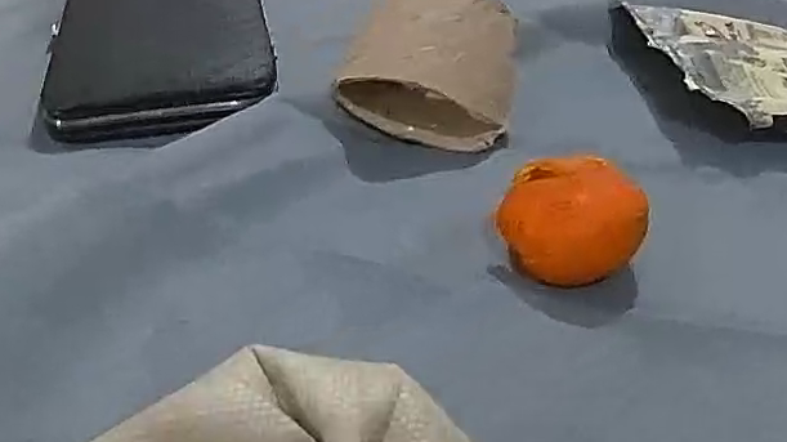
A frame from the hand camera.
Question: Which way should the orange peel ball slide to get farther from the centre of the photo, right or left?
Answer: Right.

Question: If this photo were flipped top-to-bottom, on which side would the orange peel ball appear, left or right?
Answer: Right.

